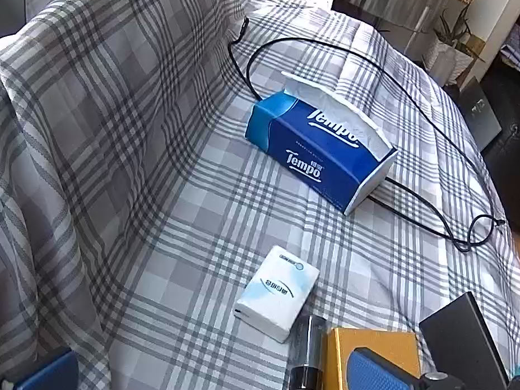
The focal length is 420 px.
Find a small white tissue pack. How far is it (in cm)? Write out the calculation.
Pixel: (278, 291)
Edge pixels: (251, 278), (302, 308)
Size in pixels = √((302 - 251)² + (308 - 278)²) = 59 px
Actual size ≈ 5.1 cm
Distance = focal length × actual size / size in pixels = 420 × 5.1 / 59 = 36.3 cm
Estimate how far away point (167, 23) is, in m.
0.376
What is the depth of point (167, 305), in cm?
36.6
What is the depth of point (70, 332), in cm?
27.8
